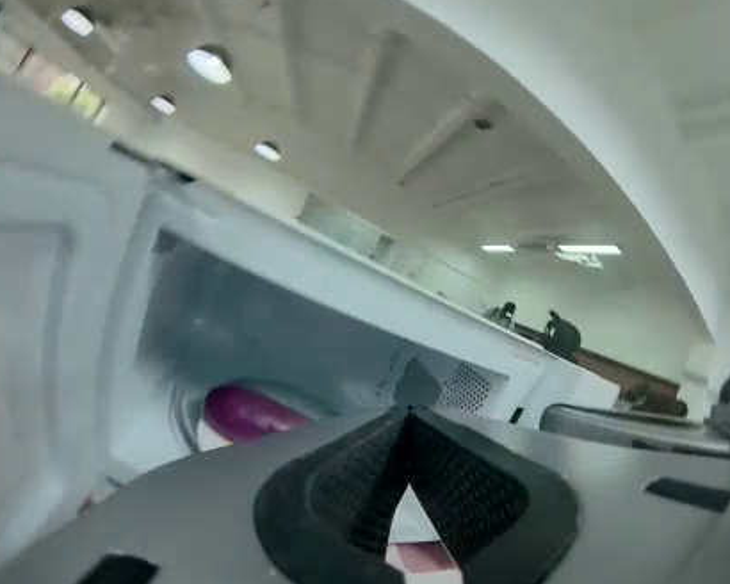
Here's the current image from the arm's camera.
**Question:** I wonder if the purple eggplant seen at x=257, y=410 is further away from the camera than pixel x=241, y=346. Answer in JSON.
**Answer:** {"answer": false}

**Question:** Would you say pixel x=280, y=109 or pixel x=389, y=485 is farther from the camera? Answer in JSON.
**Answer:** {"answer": "pixel x=280, y=109"}

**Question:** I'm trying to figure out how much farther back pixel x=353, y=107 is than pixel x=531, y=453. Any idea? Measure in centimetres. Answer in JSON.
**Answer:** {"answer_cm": 395.7}

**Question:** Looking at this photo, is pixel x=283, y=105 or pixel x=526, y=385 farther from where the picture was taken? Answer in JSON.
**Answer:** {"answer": "pixel x=283, y=105"}

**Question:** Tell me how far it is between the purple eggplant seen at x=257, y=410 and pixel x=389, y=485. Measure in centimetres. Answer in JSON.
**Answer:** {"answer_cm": 17.4}

